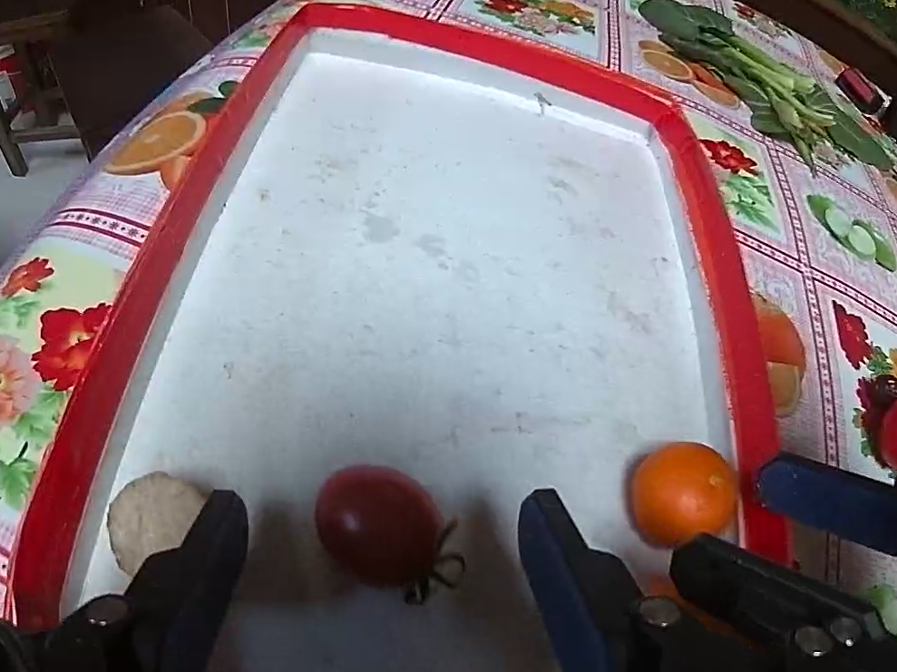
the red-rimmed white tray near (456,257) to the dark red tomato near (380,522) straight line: 10.9 centimetres
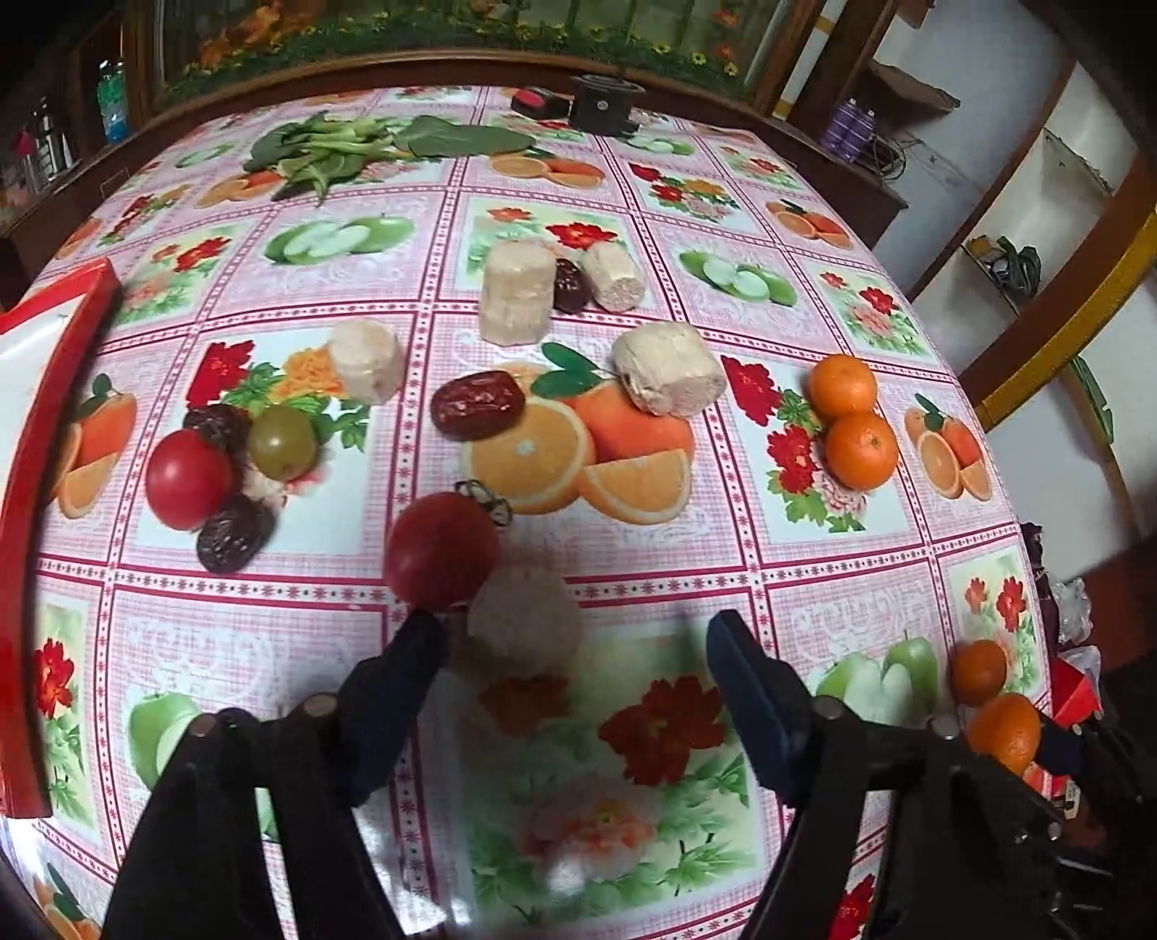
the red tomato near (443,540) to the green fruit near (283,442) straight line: 6.5 centimetres
